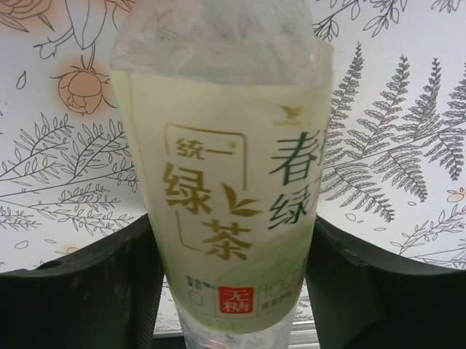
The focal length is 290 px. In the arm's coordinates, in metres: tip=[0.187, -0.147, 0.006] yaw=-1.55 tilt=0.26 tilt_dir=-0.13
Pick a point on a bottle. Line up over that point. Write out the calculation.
Bottle: pixel (222, 81)
Where the gripper would land: (232, 210)
Offset right in the image ≈ -0.003 m
Offset up in the image ≈ 0.080 m
Image right, in the arm's axes = (cos(yaw), sin(yaw)) = (cos(-1.55), sin(-1.55)) = (0.021, -1.000)
Image up, in the arm's axes = (-sin(yaw), cos(yaw)) = (1.000, 0.021)
Move = offset right · image right + offset up · image up = -0.003 · (0.021, -1.000) + 0.080 · (1.000, 0.021) = (0.080, 0.005) m
Goal = tip + move = (0.187, -0.147) + (0.080, 0.005) = (0.267, -0.142) m
Distance to move = √(0.080² + 0.005²) = 0.080 m
Lined up before moving (within 0.02 m)? 0.080 ≥ 0.02, so no
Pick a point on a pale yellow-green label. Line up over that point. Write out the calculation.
Pale yellow-green label: pixel (228, 160)
Where the gripper would land: (232, 210)
Offset right in the image ≈ -0.003 m
Offset up in the image ≈ 0.063 m
Image right, in the arm's axes = (cos(yaw), sin(yaw)) = (cos(-1.55), sin(-1.55)) = (0.021, -1.000)
Image up, in the arm's axes = (-sin(yaw), cos(yaw)) = (1.000, 0.021)
Move = offset right · image right + offset up · image up = -0.003 · (0.021, -1.000) + 0.063 · (1.000, 0.021) = (0.063, 0.004) m
Goal = tip + move = (0.187, -0.147) + (0.063, 0.004) = (0.250, -0.143) m
Distance to move = √(0.063² + 0.004²) = 0.063 m
Lined up before moving (within 0.02 m)? 0.063 ≥ 0.02, so no
